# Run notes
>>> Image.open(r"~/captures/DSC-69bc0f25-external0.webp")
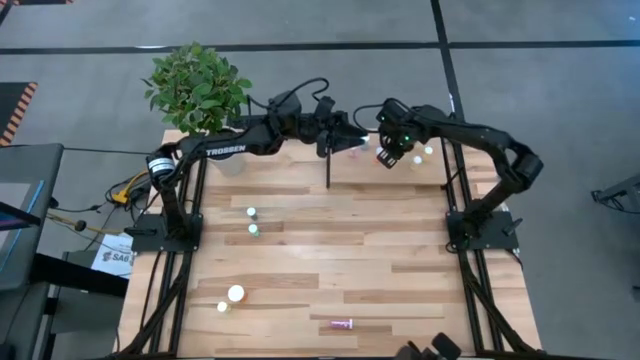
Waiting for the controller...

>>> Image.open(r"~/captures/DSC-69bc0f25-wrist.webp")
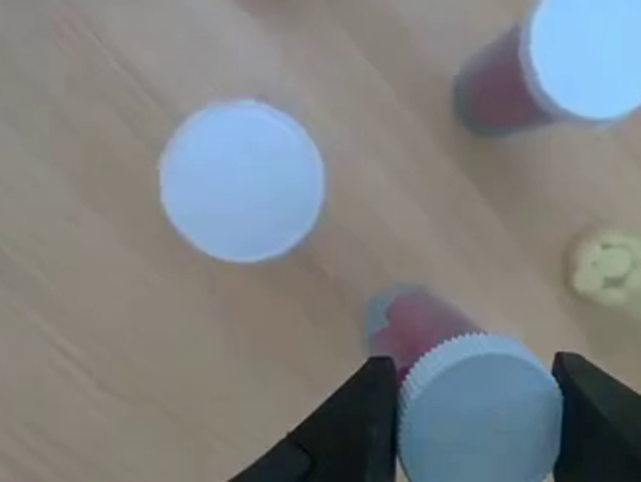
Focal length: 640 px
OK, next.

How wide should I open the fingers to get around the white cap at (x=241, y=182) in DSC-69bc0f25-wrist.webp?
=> The white cap at (x=241, y=182) in DSC-69bc0f25-wrist.webp: about 0.026m.
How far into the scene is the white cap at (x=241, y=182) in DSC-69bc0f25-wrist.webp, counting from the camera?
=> Maybe 0.103m.
